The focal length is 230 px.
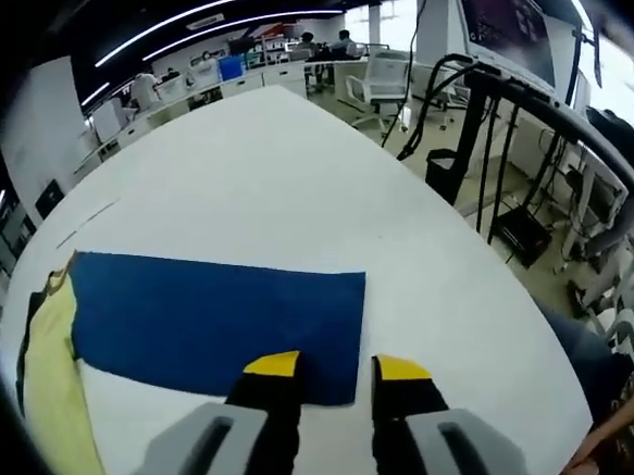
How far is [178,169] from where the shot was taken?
355 millimetres

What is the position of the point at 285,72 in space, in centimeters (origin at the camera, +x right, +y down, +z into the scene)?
(-32.6, -157.5, 175.3)

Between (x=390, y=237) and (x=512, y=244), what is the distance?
1.49 metres

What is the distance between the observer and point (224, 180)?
0.29 meters

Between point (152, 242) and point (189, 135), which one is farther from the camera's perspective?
point (189, 135)

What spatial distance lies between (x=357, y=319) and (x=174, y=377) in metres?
0.14

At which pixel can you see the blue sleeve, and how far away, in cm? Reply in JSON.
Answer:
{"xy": [218, 323], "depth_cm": 14.9}

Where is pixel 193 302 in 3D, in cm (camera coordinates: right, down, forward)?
(-10.3, 5.2, 16.3)

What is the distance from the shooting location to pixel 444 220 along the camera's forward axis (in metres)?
0.20

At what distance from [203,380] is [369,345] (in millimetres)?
116

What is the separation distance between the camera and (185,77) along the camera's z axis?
1.50 meters

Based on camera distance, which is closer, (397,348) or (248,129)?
(397,348)

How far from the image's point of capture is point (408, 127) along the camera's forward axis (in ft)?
7.44

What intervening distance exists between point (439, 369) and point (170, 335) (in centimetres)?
19.9

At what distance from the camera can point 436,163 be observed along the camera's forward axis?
3.589 feet

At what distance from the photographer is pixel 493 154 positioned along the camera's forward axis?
1.89m

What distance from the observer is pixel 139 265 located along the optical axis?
7.89 inches

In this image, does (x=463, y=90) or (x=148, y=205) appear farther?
(x=463, y=90)
